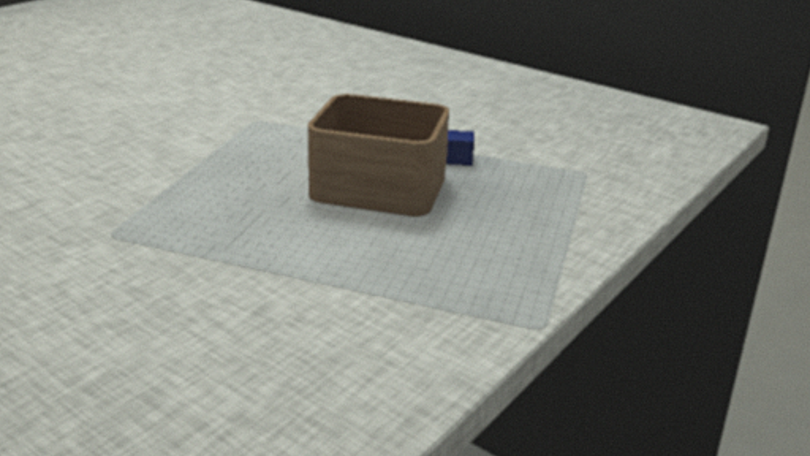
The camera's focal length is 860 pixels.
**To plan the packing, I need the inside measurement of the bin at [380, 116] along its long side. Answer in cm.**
11

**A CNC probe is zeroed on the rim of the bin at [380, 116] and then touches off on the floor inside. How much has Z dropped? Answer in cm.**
7

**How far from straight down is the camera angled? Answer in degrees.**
61

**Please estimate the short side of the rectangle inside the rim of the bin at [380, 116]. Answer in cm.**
9

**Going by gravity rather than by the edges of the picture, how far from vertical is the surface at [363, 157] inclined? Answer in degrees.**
0

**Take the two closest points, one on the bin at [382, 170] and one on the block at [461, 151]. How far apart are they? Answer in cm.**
2

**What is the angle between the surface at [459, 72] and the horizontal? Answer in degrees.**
0

